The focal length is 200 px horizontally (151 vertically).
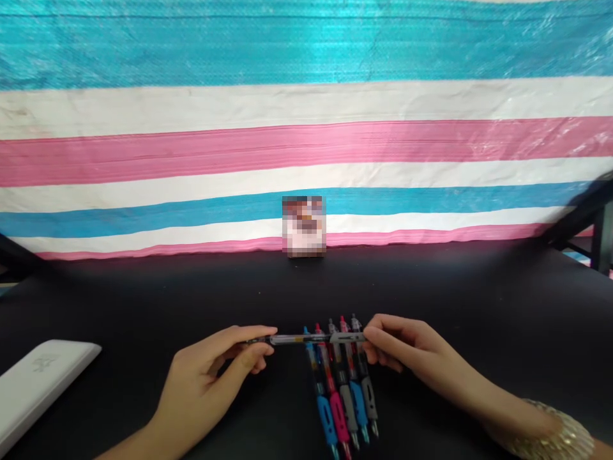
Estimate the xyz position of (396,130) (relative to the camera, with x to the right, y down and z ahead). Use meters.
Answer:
(0.131, -0.190, 0.280)

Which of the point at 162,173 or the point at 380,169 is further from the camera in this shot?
the point at 380,169

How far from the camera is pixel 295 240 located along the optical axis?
0.412 meters

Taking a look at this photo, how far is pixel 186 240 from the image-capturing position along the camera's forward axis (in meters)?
0.408

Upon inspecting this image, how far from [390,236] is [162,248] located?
490 millimetres

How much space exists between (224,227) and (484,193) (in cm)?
50.8

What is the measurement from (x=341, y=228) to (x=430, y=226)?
19.3 centimetres

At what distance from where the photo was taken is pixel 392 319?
0.742 feet

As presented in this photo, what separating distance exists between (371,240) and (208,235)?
351 millimetres

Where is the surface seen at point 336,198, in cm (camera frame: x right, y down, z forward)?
(5.7, -7.8, 37.1)

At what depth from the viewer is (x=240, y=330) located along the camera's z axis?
20.3 centimetres

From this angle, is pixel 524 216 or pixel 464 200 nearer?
pixel 464 200

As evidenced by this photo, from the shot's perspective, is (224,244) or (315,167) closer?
(315,167)

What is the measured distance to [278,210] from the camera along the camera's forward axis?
1.245 ft

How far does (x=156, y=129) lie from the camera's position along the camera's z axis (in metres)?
0.231

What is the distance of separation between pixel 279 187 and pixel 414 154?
22.9cm

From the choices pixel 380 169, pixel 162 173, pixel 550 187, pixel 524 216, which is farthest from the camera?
pixel 524 216

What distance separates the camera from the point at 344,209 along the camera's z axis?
0.389 meters

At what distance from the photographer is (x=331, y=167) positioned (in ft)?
1.056

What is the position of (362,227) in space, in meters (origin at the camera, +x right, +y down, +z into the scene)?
(0.117, -0.008, 0.410)

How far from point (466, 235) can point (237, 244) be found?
0.527 meters

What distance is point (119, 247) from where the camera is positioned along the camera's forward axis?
398 mm

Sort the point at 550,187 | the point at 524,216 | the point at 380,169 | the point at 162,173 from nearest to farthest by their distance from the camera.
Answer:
1. the point at 162,173
2. the point at 380,169
3. the point at 550,187
4. the point at 524,216
